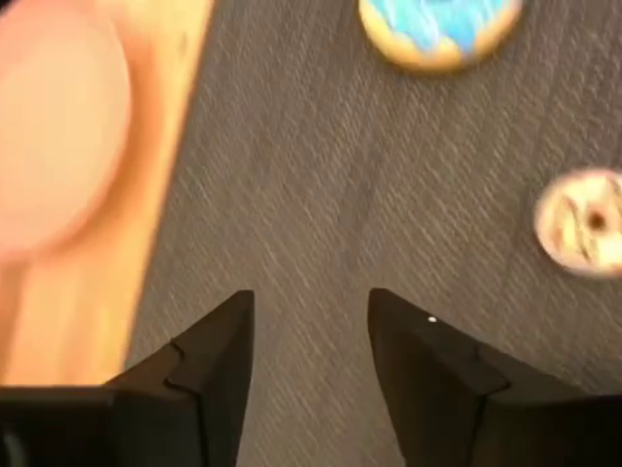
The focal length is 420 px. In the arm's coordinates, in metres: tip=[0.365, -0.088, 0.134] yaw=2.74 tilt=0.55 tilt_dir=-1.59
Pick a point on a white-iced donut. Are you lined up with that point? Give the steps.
White-iced donut: pixel (600, 225)
Going straight down, the gripper lands at: (349, 308)
Gap right in the picture: about 0.120 m
Gap up in the picture: about 0.038 m
Picture right, in the arm's axes = (cos(yaw), sin(yaw)) = (cos(2.74), sin(2.74)) = (-0.920, 0.391)
Picture up, in the arm's axes = (-sin(yaw), cos(yaw)) = (-0.391, -0.920)
Move = gap right * picture right + gap up * picture up = 0.120 * (-0.920, 0.391) + 0.038 * (-0.391, -0.920) = (-0.125, 0.012) m
New position = tip + move = (0.365, -0.088) + (-0.125, 0.012) = (0.240, -0.076) m
Length of the move = sqrt((-0.125)^2 + 0.012^2) = 0.126 m
Lined up (within 0.02 m)? 0.126 >= 0.02, so no
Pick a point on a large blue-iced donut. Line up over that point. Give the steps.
Large blue-iced donut: pixel (433, 34)
Going straight down, the gripper lands at: (349, 308)
Gap right in the picture: about 0.049 m
Gap up in the picture: about 0.135 m
Picture right, in the arm's axes = (cos(yaw), sin(yaw)) = (cos(2.74), sin(2.74)) = (-0.920, 0.391)
Picture up, in the arm's axes = (-sin(yaw), cos(yaw)) = (-0.391, -0.920)
Move = gap right * picture right + gap up * picture up = 0.049 * (-0.920, 0.391) + 0.135 * (-0.391, -0.920) = (-0.098, -0.105) m
New position = tip + move = (0.365, -0.088) + (-0.098, -0.105) = (0.267, -0.193) m
Length of the move = sqrt((-0.098)^2 + (-0.105)^2) = 0.144 m
Lined up before moving (within 0.02 m)? 0.144 >= 0.02, so no
